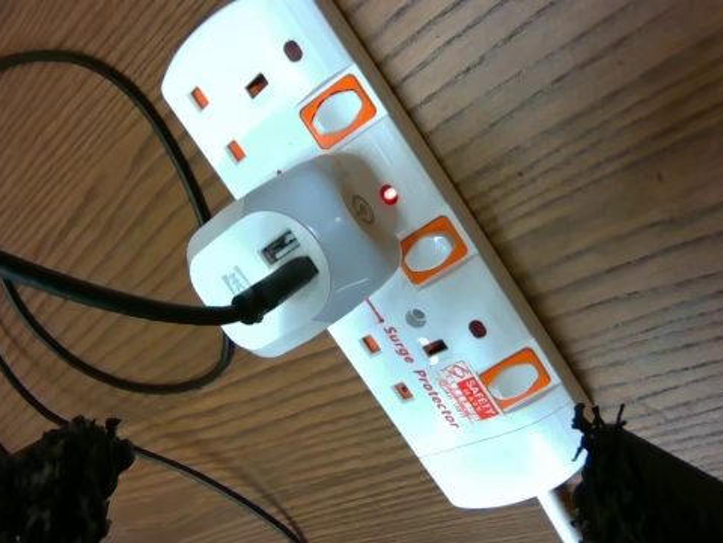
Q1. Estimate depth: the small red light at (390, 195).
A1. ~0.161 m

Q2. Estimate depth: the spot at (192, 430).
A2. ~0.286 m

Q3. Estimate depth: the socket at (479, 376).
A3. ~0.173 m

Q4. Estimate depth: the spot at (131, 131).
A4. ~0.219 m

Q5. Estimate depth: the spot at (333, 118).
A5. ~0.156 m

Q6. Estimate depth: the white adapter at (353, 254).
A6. ~0.136 m

